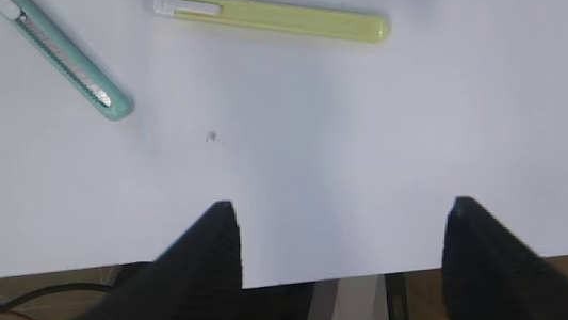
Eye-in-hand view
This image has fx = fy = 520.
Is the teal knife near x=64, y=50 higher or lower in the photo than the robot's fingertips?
The teal knife near x=64, y=50 is higher in the photo.

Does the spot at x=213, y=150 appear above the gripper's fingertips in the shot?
Yes.

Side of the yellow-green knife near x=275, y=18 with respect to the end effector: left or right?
Easy: left.

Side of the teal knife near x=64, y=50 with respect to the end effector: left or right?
Easy: left.

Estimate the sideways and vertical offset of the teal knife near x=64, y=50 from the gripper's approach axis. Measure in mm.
Move 152 mm left and 23 mm down.

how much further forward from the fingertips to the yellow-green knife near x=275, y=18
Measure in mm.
I'd say 181 mm.

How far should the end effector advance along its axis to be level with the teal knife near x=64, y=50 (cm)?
The teal knife near x=64, y=50: 19.0 cm.

